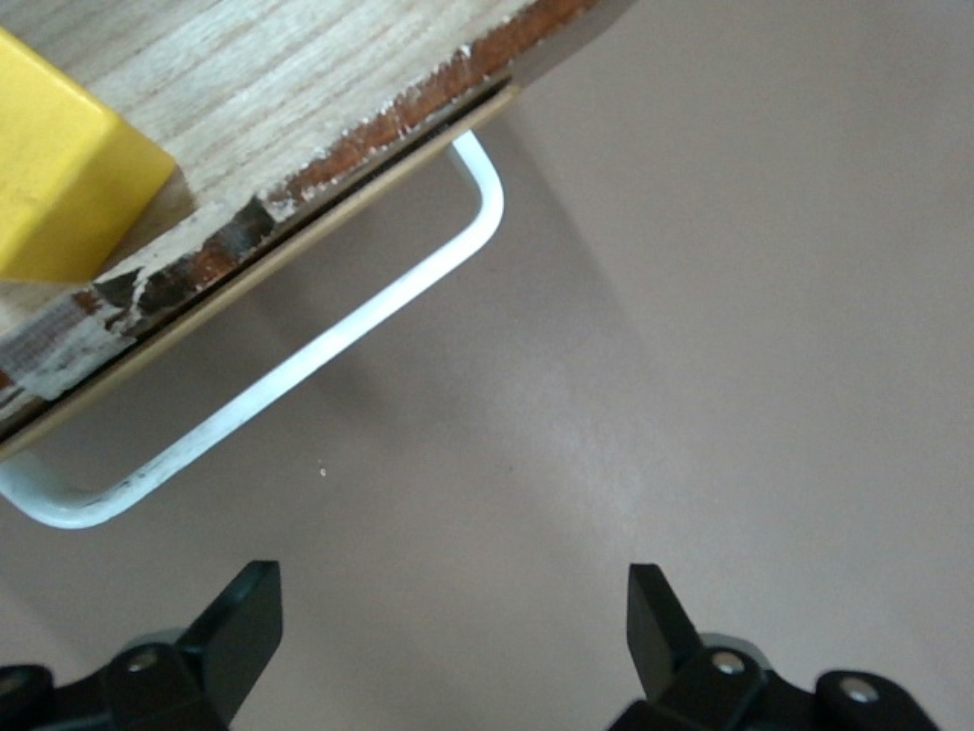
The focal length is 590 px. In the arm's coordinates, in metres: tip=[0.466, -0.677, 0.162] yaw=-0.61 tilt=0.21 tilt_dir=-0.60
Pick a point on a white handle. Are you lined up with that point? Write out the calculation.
White handle: pixel (35, 488)
Going straight down, the gripper lands at: (410, 458)
Offset right in the image ~ -0.113 m
Offset up in the image ~ 0.033 m, ignoring height (the point only appears below the landing spot because of the viewpoint)
Image right, in the arm's axes = (cos(yaw), sin(yaw)) = (cos(-0.61), sin(-0.61)) = (0.820, -0.573)
Image up, in the arm's axes = (-sin(yaw), cos(yaw)) = (0.573, 0.820)
Move = offset right * image right + offset up * image up = -0.113 * (0.820, -0.573) + 0.033 * (0.573, 0.820) = (-0.074, 0.092) m
Target = tip + move = (0.466, -0.677) + (-0.074, 0.092) = (0.392, -0.585) m
Distance to move = sqrt((-0.074)**2 + 0.092**2) = 0.118 m
Lined up (within 0.02 m)? 0.118 >= 0.02, so no
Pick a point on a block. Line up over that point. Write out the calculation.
Block: pixel (79, 171)
Going straight down, the gripper lands at: (410, 458)
Offset right in the image ~ -0.088 m
Offset up in the image ~ 0.113 m
Image right, in the arm's axes = (cos(yaw), sin(yaw)) = (cos(-0.61), sin(-0.61)) = (0.820, -0.573)
Image up, in the arm's axes = (-sin(yaw), cos(yaw)) = (0.573, 0.820)
Move = offset right * image right + offset up * image up = -0.088 * (0.820, -0.573) + 0.113 * (0.573, 0.820) = (-0.007, 0.143) m
Target = tip + move = (0.466, -0.677) + (-0.007, 0.143) = (0.459, -0.534) m
Distance to move = sqrt((-0.007)**2 + 0.143**2) = 0.143 m
Lined up before the move (within 0.02 m)? 0.143 >= 0.02, so no
